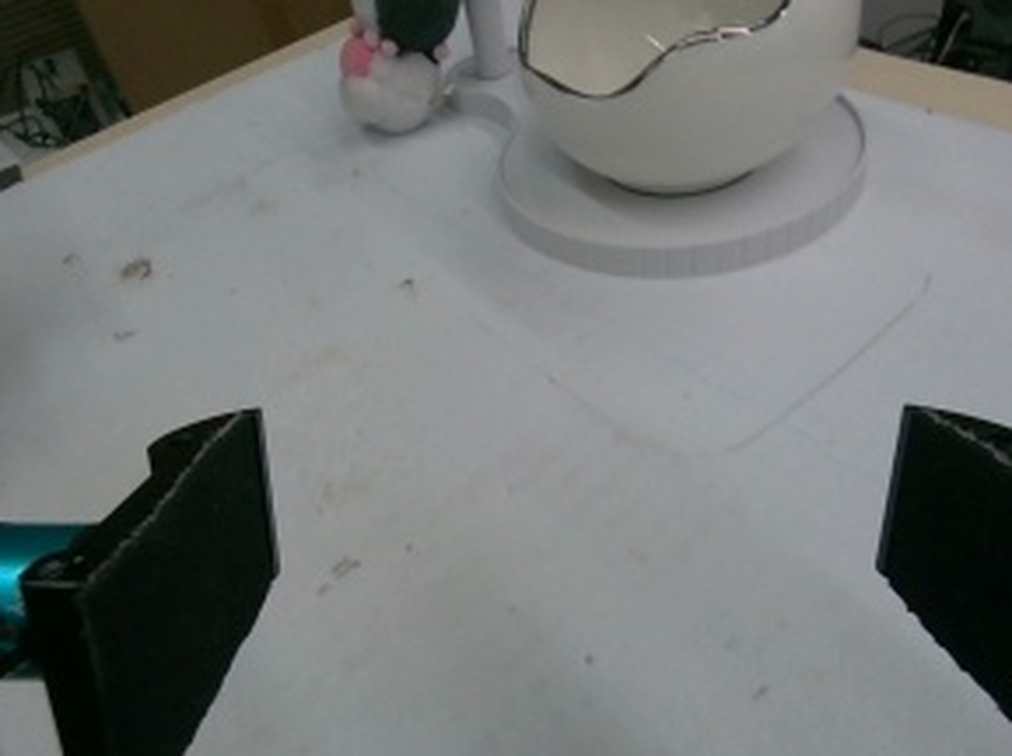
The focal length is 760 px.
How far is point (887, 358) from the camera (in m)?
0.26
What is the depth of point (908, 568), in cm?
9.6
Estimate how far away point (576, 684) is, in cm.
20.0
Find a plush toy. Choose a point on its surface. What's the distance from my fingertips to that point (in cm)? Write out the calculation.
Where the fingertips would meet: at (556, 463), depth: about 11.2 cm
Plush toy: at (397, 50), depth: about 40.5 cm
Ahead = object depth - fingertip depth = 40.5 - 11.2 = 29.3 cm
Right of the fingertips: about -6.2 cm
Down from the fingertips: about -20.3 cm
Distance = sqrt(ahead^2 + right^2 + down^2) = sqrt(29.3^2 + (-6.2)^2 + (-20.3)^2) = 36.2 cm
